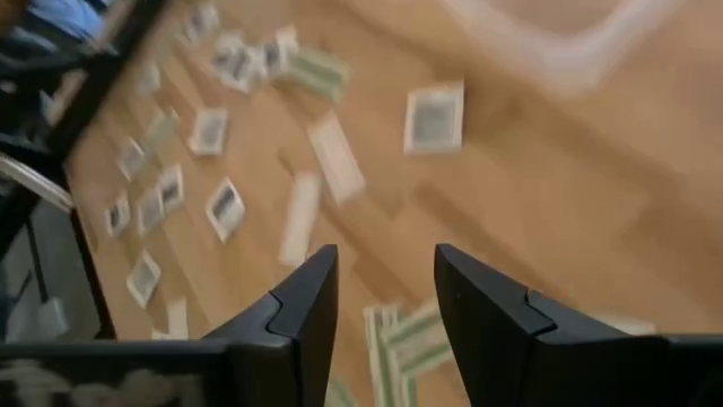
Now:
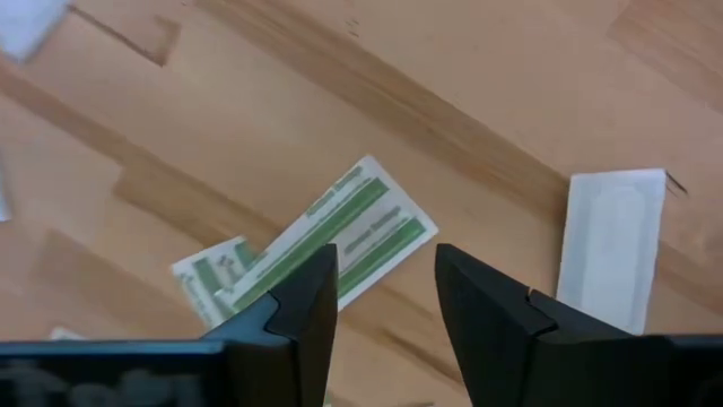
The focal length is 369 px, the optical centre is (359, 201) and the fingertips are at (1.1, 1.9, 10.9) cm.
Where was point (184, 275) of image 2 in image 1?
[368, 317]
